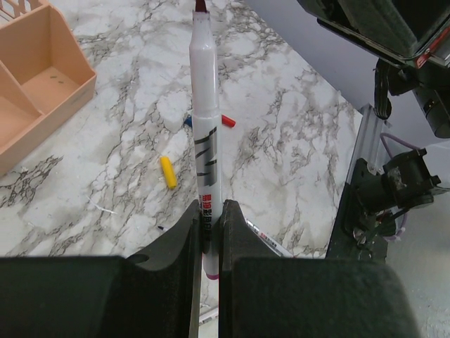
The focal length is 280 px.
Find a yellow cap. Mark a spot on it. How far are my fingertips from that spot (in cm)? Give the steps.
Where the fingertips would meet: at (214, 207), depth ≈ 14.9 cm
Yellow cap: at (169, 174), depth ≈ 35.4 cm
Forward = object depth - fingertip depth = 35.4 - 14.9 = 20.5 cm
Right of the fingertips ≈ -6.7 cm
Down from the fingertips ≈ -1.6 cm
Straight-line distance = √(forward² + right² + down²) = √(20.5² + (-6.7)² + (-1.6)²) = 21.6 cm
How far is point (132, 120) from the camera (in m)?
0.37
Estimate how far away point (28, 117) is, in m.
0.28
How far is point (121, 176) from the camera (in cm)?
33.1
